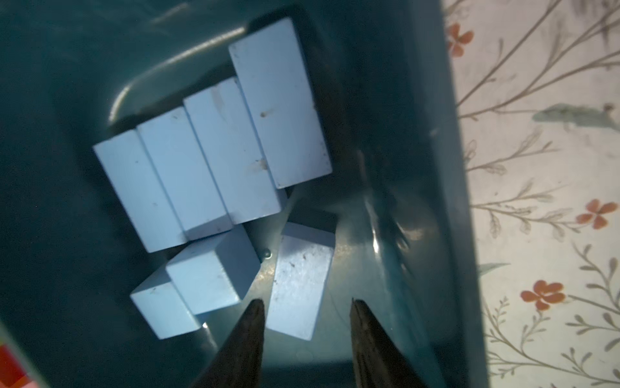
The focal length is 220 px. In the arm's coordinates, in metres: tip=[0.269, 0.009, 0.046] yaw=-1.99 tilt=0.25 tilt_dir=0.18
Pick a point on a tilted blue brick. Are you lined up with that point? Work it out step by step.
Tilted blue brick: pixel (302, 268)
Spot straight below the gripper: (314, 284)
Error right in the image ≈ -0.007 m
Error up in the image ≈ 0.008 m
Image right, in the arm's axes = (cos(yaw), sin(yaw)) = (cos(-1.99), sin(-1.99)) = (-0.407, -0.913)
Image up, in the arm's axes = (-sin(yaw), cos(yaw)) = (0.913, -0.407)
Move = error right * image right + error up * image up = -0.007 * (-0.407, -0.913) + 0.008 * (0.913, -0.407) = (0.010, 0.003) m
New position = tip + move = (0.269, 0.009) + (0.010, 0.003) = (0.279, 0.012) m
Distance to move = sqrt(0.010^2 + 0.003^2) = 0.010 m
Lined up (within 0.02 m)? 0.010 < 0.02, so yes
